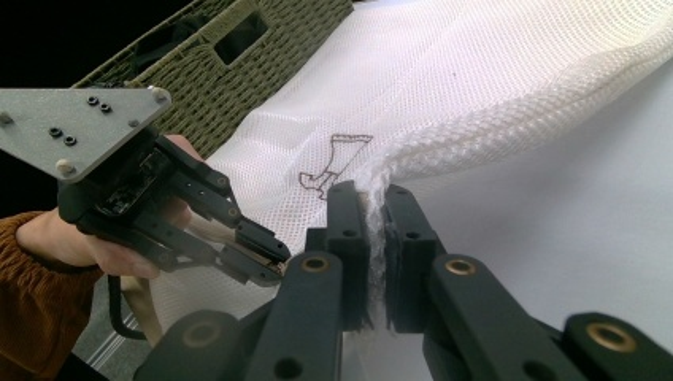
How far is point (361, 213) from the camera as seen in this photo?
0.093 metres

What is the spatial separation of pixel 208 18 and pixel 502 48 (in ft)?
1.185

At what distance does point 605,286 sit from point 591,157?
0.082 meters

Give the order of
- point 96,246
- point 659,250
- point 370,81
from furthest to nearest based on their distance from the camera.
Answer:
point 370,81, point 96,246, point 659,250

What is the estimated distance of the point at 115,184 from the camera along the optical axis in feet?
0.619

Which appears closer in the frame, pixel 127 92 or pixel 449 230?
pixel 127 92

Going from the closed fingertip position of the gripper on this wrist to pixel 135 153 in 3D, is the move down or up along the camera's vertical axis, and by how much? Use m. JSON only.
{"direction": "up", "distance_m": 0.027}

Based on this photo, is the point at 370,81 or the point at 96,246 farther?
the point at 370,81

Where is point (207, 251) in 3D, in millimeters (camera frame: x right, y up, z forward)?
(-76, -36, 202)

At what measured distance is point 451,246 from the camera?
0.208 m

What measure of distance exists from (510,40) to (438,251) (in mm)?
304

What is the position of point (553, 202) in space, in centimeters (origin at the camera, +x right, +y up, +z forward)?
(12.6, -0.7, 19.9)

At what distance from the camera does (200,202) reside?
217 mm

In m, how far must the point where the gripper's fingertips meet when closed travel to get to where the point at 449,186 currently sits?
0.144

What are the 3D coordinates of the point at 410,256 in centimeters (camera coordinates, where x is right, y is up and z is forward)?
(1.7, -1.5, 7.8)

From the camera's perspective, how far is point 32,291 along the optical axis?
249mm

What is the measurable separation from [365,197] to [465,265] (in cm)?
4.7

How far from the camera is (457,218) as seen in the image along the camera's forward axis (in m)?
0.220

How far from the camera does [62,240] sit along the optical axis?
23.7 cm

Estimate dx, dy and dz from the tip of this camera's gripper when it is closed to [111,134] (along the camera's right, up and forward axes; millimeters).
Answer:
(-114, 33, 48)

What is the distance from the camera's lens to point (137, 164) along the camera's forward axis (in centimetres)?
20.0

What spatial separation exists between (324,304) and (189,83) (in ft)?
1.271

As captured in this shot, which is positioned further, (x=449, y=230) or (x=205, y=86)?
(x=205, y=86)

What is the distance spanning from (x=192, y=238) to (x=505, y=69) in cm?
27.4

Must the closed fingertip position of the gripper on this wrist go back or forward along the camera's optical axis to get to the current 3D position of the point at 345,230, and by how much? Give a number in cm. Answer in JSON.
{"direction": "back", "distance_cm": 2.9}

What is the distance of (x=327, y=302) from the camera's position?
6.1cm

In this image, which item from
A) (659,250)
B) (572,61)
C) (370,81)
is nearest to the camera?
(659,250)
